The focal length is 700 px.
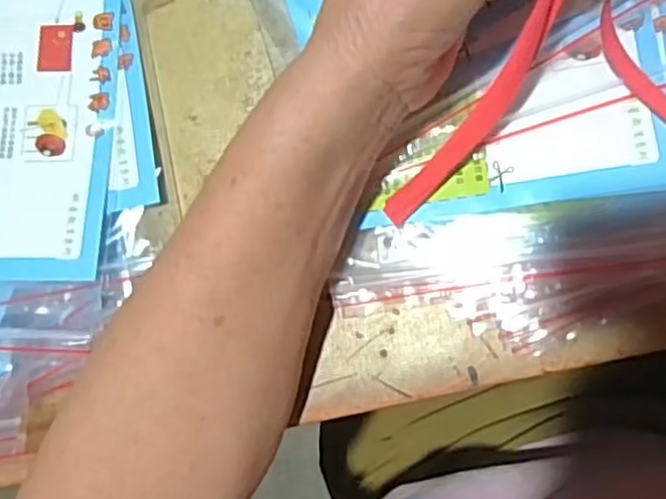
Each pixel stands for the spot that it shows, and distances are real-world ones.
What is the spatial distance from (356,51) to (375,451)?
1.109 ft

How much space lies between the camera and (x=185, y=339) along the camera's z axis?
0.868ft

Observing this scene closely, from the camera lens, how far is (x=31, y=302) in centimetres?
33.5

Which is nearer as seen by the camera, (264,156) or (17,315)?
(264,156)

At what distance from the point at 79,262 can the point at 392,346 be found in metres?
0.149

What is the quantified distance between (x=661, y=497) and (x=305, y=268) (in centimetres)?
19.8

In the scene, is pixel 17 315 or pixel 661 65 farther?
pixel 17 315

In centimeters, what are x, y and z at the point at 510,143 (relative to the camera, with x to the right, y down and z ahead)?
(7.7, -4.6, 29.8)

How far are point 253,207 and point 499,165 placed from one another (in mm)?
112

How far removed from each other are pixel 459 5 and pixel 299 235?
0.101 m

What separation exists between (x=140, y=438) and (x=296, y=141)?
0.410 ft

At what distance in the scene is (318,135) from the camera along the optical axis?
0.242 meters

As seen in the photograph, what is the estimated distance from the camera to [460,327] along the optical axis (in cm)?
30.8

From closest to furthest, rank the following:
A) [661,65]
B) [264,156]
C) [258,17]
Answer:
1. [264,156]
2. [661,65]
3. [258,17]

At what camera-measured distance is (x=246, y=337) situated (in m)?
0.268

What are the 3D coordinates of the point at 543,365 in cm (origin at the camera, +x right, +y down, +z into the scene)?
(9.2, 5.0, 30.2)

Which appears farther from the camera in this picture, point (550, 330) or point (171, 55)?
point (171, 55)

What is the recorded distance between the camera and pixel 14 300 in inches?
13.25

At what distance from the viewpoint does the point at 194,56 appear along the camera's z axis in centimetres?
33.8

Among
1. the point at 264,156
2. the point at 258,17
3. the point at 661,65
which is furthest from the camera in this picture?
the point at 258,17

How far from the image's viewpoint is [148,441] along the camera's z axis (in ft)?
0.885

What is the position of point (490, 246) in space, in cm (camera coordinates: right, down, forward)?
(6.9, -0.1, 30.1)

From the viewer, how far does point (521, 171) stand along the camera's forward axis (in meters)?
0.296
